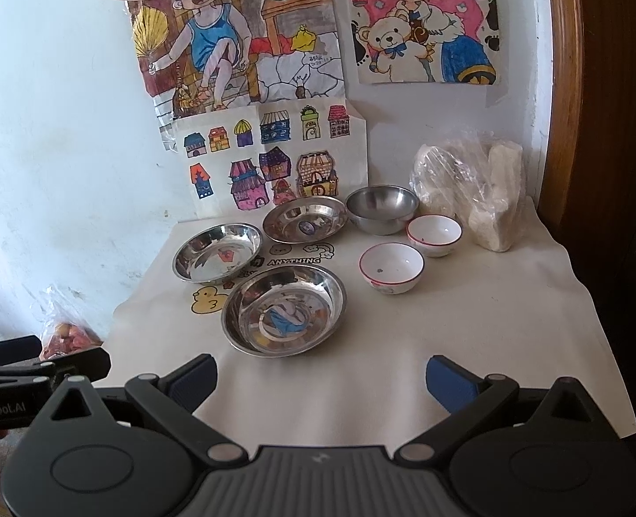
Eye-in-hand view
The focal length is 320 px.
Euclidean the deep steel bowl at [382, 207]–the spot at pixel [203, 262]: 35 centimeters
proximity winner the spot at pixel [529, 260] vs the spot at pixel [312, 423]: The spot at pixel [312, 423]
